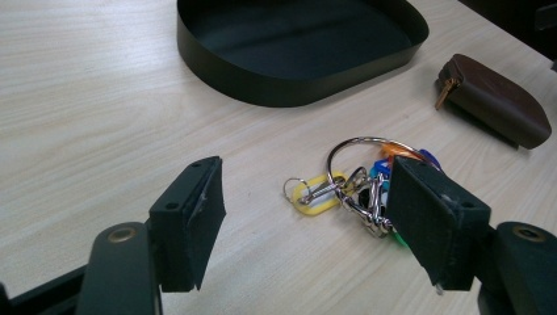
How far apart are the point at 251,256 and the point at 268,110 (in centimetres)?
11.3

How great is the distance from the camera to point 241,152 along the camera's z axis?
0.631 feet

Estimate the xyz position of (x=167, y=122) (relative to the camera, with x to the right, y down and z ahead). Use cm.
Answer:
(-7.5, -2.4, 19.1)

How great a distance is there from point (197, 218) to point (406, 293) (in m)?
0.145

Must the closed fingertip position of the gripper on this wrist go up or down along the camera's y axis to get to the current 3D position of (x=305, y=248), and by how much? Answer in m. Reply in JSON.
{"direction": "down", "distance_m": 0.045}

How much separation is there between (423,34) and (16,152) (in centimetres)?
38.3

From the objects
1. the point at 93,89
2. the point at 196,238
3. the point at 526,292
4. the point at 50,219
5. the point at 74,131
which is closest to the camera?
the point at 526,292

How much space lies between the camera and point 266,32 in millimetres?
283

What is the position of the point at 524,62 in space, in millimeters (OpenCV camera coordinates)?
(372, -144, 428)

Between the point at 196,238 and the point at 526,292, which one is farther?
the point at 196,238

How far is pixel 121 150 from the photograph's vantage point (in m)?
0.170

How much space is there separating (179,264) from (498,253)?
0.073 metres

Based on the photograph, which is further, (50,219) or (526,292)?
(50,219)

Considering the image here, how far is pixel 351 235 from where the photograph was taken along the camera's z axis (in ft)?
0.582

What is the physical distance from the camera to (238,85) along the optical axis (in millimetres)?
209

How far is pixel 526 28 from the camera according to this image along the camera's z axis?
51.2 cm

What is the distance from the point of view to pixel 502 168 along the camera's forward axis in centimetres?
25.8

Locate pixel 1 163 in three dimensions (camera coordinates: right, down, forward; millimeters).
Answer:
(-145, 3, 149)

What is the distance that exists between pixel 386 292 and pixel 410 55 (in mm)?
251

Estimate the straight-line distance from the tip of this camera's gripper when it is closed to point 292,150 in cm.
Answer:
9.3

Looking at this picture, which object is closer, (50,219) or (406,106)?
(50,219)

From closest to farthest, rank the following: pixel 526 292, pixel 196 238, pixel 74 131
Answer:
pixel 526 292 < pixel 196 238 < pixel 74 131

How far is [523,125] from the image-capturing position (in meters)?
0.262

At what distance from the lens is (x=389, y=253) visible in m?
0.177

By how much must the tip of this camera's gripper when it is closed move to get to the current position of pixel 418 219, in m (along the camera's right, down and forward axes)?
(0.031, 0.011, -0.031)

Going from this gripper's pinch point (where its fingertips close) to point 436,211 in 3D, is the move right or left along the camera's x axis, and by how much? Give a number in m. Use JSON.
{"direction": "right", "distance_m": 0.031}

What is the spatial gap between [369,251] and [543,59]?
0.509m
